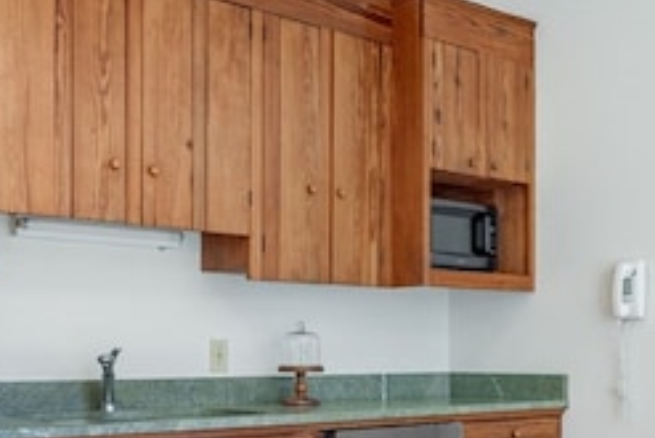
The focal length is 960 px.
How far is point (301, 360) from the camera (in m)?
3.803
